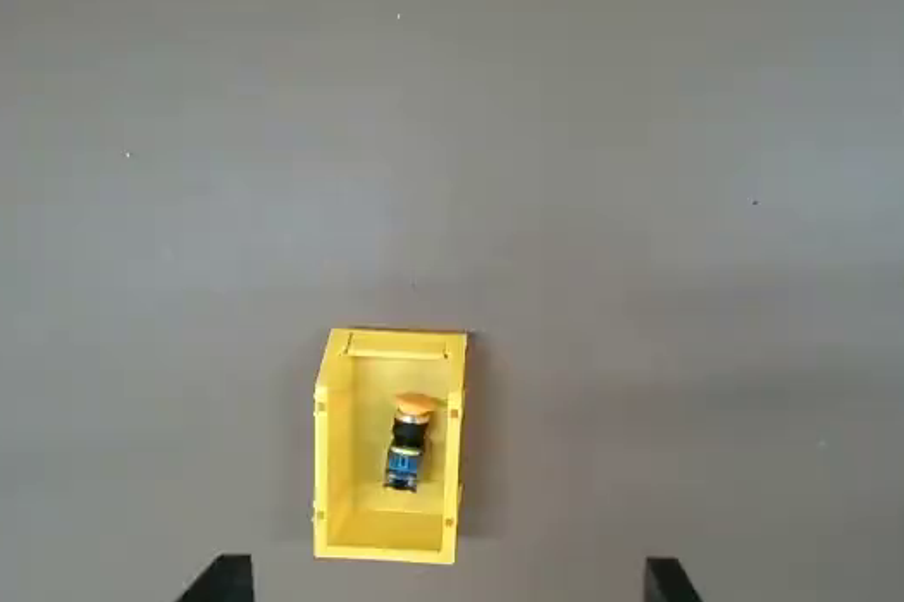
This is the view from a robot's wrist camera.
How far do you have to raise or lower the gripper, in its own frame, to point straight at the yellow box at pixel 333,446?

down 3.0 inches

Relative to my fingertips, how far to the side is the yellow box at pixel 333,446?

left 4.9 inches

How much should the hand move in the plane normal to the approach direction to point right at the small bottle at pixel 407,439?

left 2.6 inches and down 2.9 inches

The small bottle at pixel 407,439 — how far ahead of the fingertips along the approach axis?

15.7 inches

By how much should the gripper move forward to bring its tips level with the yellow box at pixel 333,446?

15.0 inches

